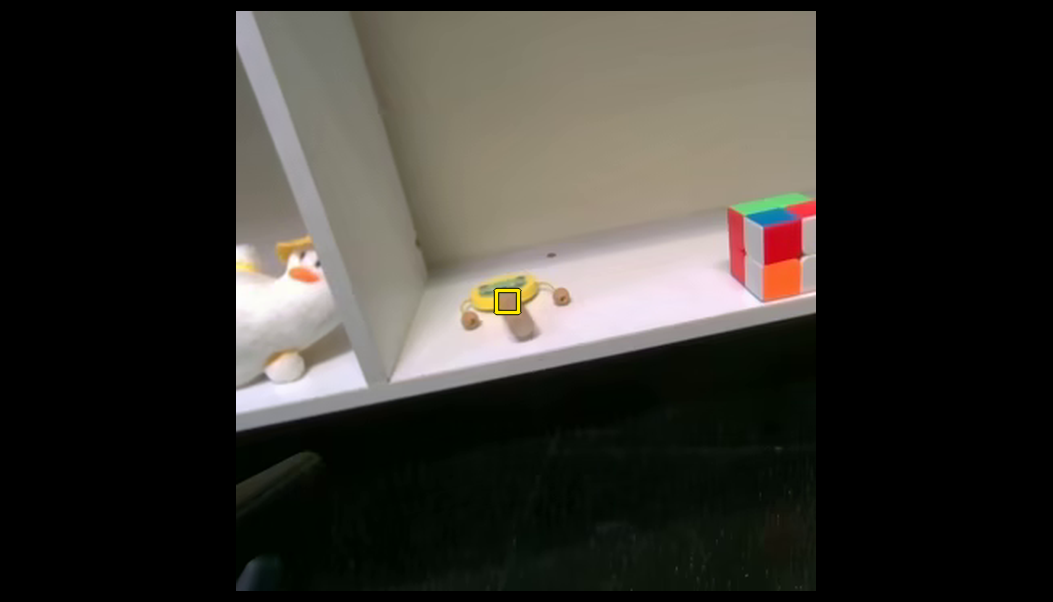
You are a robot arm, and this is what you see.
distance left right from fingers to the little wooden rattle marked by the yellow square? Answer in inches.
left: 2 inches

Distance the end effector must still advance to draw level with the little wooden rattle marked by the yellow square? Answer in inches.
~10 inches

